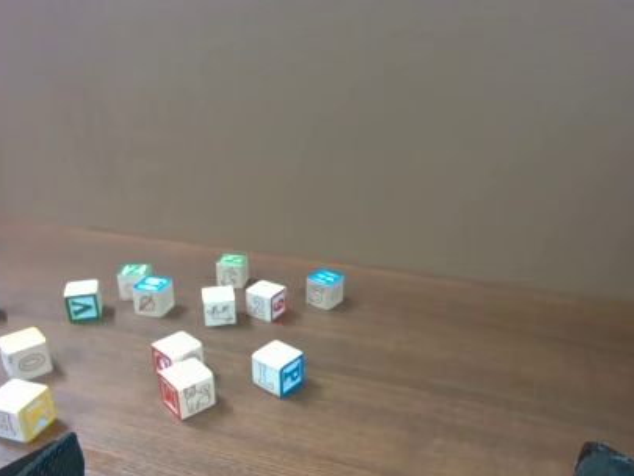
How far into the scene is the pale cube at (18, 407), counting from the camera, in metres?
0.338
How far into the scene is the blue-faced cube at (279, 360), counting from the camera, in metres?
0.397
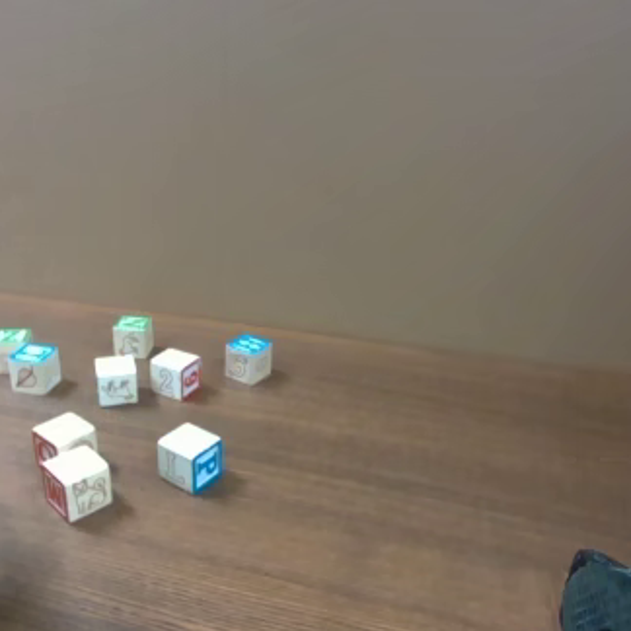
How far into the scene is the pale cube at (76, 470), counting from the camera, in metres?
0.372
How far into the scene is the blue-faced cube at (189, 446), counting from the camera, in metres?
0.398
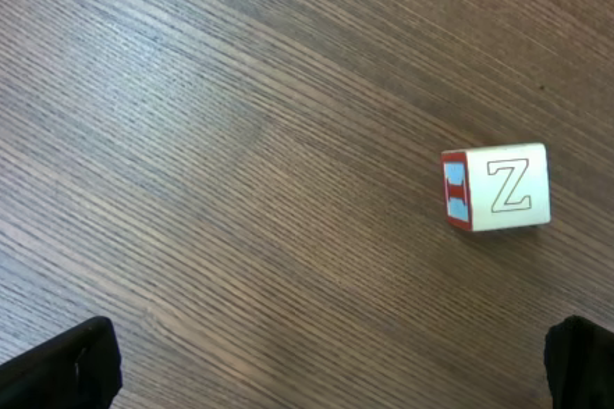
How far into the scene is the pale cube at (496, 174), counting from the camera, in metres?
0.163
